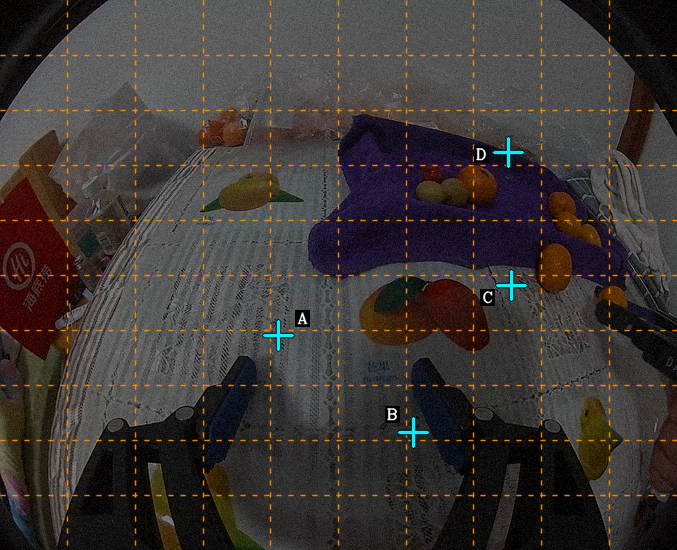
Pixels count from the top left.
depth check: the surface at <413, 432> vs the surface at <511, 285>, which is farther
The surface at <511, 285>.

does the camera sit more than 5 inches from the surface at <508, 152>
Yes.

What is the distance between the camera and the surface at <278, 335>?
5.1 inches.

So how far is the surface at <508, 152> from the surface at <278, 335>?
15.8 inches.

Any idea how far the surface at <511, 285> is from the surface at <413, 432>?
5.3 inches.

